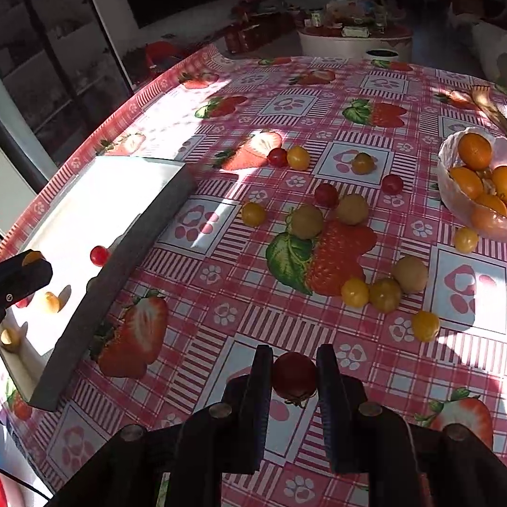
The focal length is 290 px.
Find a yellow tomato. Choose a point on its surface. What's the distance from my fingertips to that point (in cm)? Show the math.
Where the fingertips would meet: pixel (294, 361), depth ≈ 12.9 cm
Yellow tomato: pixel (353, 289), depth ≈ 19.4 cm
Ahead = object depth − fingertip depth = 19.4 − 12.9 = 6.5 cm
Right of the fingertips ≈ 4.0 cm
Down from the fingertips ≈ -3.1 cm
Total distance = √(ahead² + right² + down²) = √(6.5² + 4.0² + (-3.1)²) = 8.2 cm
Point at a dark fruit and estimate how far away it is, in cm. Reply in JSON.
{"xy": [293, 373], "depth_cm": 11.3}
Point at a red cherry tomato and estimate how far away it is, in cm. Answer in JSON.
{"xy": [324, 195], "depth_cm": 24.5}
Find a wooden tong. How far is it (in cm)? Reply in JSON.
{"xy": [481, 94], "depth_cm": 32.9}
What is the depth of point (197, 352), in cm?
20.4
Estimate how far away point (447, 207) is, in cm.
22.4
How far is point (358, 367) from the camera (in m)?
0.18
